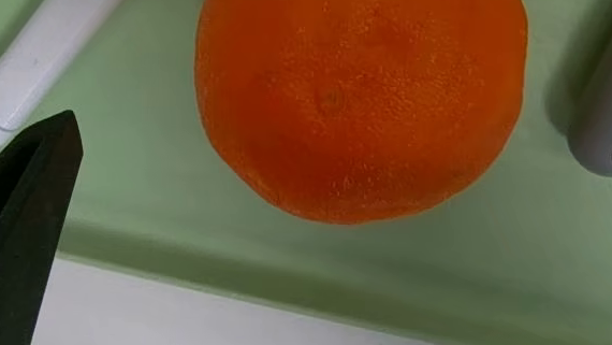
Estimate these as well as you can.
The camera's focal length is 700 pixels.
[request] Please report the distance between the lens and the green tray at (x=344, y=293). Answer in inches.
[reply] The z-distance from the camera to the green tray at (x=344, y=293) is 8.9in.
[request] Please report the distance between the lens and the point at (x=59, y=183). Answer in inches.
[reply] The z-distance from the camera to the point at (x=59, y=183) is 4.2in.
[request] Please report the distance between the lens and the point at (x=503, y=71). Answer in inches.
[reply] The z-distance from the camera to the point at (x=503, y=71) is 5.2in.
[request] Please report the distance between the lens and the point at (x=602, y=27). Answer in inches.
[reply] The z-distance from the camera to the point at (x=602, y=27) is 7.5in.
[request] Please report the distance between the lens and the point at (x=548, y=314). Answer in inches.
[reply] The z-distance from the camera to the point at (x=548, y=314) is 8.9in.
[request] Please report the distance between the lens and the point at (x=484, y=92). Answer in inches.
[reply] The z-distance from the camera to the point at (x=484, y=92) is 5.2in.
